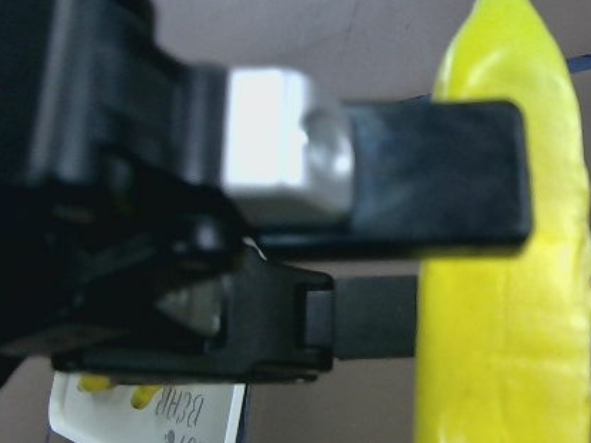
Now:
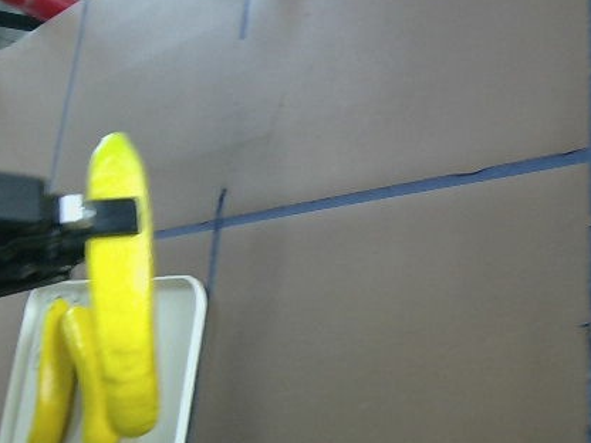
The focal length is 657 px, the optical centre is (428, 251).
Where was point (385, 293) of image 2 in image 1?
hidden
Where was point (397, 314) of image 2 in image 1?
hidden
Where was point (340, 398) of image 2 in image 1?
hidden
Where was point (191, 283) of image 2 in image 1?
hidden
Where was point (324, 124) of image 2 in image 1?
[417, 9]
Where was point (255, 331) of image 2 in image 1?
hidden
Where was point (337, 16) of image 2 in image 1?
out of view
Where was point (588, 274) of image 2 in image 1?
out of view
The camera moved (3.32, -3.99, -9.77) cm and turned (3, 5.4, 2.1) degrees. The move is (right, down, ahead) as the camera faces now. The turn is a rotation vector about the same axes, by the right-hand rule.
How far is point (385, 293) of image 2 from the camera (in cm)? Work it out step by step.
Match in image 1: hidden, so can't triangulate
Depth by eye ≈ 51.4 cm
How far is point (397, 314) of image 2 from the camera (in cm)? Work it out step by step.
Match in image 1: hidden, so can't triangulate
Depth by eye ≈ 50.3 cm
